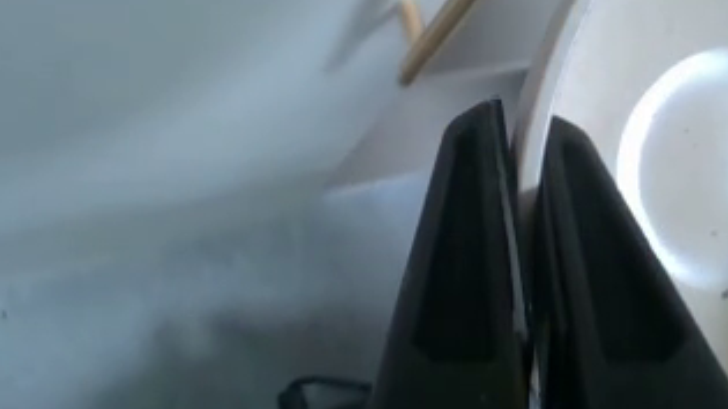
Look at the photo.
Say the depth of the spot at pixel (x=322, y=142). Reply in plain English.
The distance between the lens and the spot at pixel (x=322, y=142) is 0.493 m.
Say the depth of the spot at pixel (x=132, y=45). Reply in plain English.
The distance between the lens and the spot at pixel (x=132, y=45) is 0.279 m.
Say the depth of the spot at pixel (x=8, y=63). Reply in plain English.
The distance between the lens and the spot at pixel (x=8, y=63) is 0.267 m.
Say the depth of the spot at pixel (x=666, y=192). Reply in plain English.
The distance between the lens and the spot at pixel (x=666, y=192) is 0.166 m.
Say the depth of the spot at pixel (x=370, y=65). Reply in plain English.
The distance between the lens and the spot at pixel (x=370, y=65) is 0.371 m.
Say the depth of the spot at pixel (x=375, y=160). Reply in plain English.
The distance between the lens and the spot at pixel (x=375, y=160) is 0.717 m.
